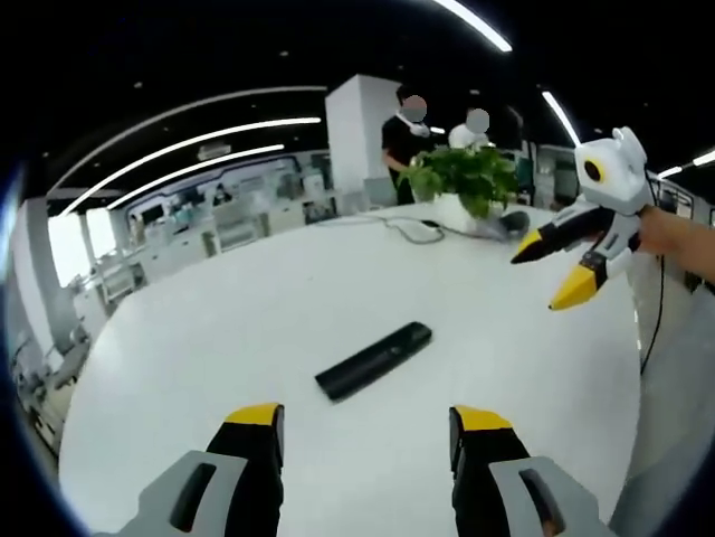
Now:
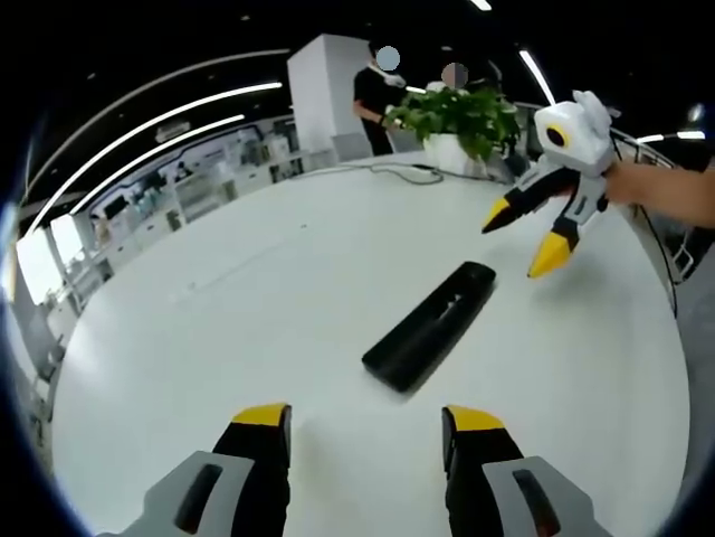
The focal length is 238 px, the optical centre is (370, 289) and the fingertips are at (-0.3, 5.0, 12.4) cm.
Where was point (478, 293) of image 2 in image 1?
[413, 348]
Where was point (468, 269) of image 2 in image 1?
[414, 328]
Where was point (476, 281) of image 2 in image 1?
[414, 340]
